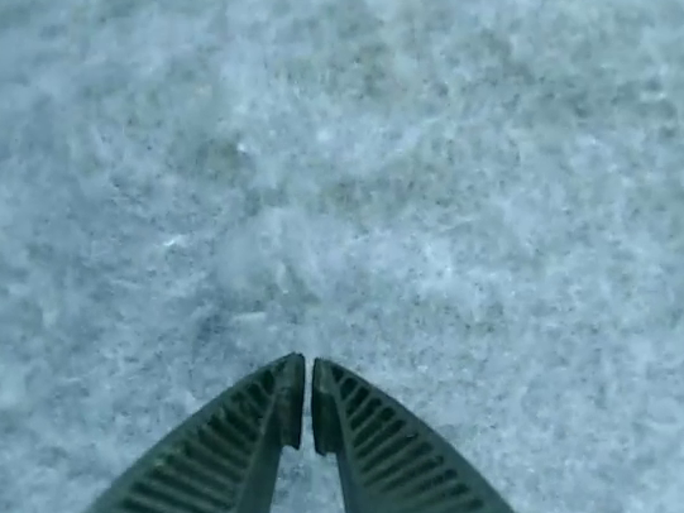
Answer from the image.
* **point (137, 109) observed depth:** 149 millimeters
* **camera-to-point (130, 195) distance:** 146 millimeters
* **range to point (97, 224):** 145 millimeters
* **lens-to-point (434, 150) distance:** 141 millimeters
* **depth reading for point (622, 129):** 139 millimeters
